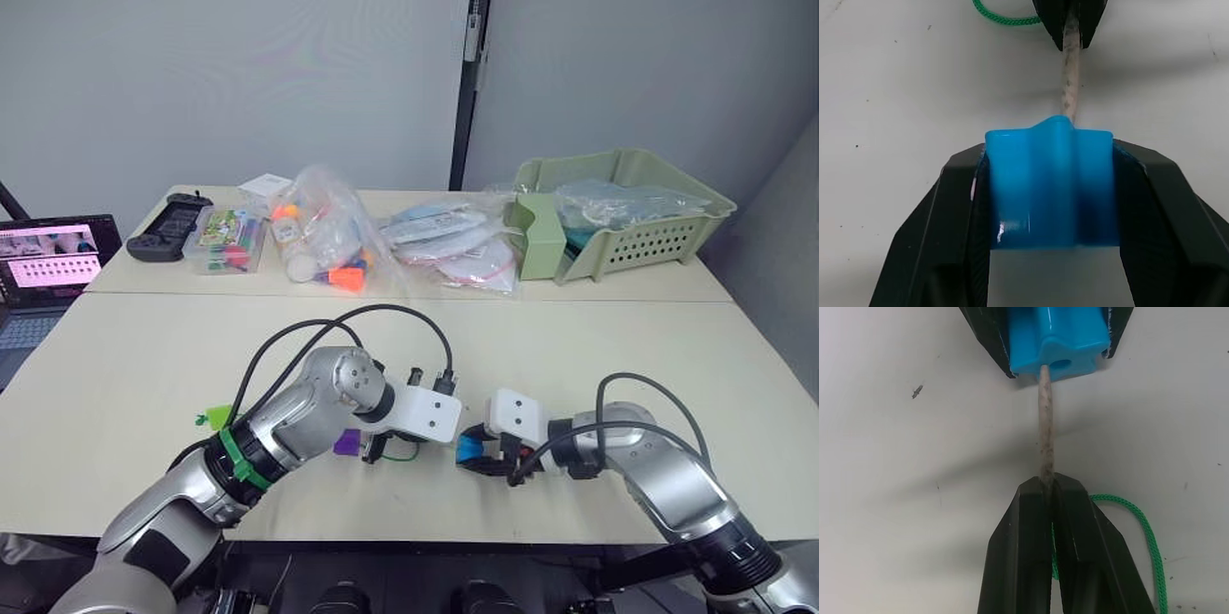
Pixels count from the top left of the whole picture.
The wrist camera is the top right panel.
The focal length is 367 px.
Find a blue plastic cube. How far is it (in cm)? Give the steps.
Pixel: (1052, 182)
Edges: (1047, 119), (1054, 247)
Size in the image = sqrt((1054 - 1047)^2 + (247 - 119)^2) = 128 px
Physical size ≈ 2.9 cm
Depth = focal length * physical size / size in the image = 367 * 2.9 / 128 = 8.3 cm
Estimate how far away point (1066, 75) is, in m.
0.115
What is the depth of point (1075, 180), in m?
0.083
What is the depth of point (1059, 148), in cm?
8.3
